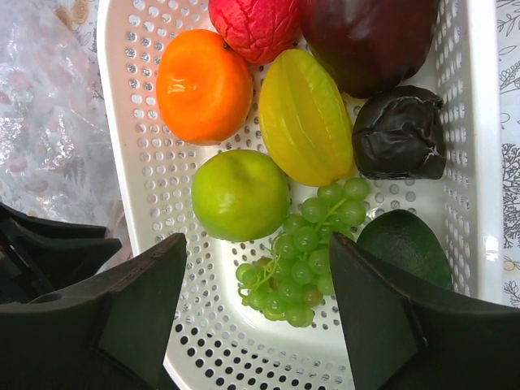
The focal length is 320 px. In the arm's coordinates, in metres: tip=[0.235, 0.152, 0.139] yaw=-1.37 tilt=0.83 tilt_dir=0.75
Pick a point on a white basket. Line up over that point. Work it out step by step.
White basket: at (130, 187)
Going straight down, the gripper lands at: (322, 204)
Gap right in the image ≈ -0.139 m
Gap up in the image ≈ 0.008 m
Image right, in the arm's axes = (cos(yaw), sin(yaw)) = (cos(-1.37), sin(-1.37)) = (0.199, -0.980)
Image up, in the arm's axes = (-sin(yaw), cos(yaw)) = (0.980, 0.199)
Move = gap right × image right + gap up × image up = -0.139 × (0.199, -0.980) + 0.008 × (0.980, 0.199) = (-0.020, 0.138) m
Target = tip + move = (0.235, 0.152) + (-0.020, 0.138) = (0.215, 0.290) m
Length of the move = √((-0.020)² + 0.138²) = 0.139 m
Lined up before the move (within 0.02 m)? 0.139 ≥ 0.02, so no
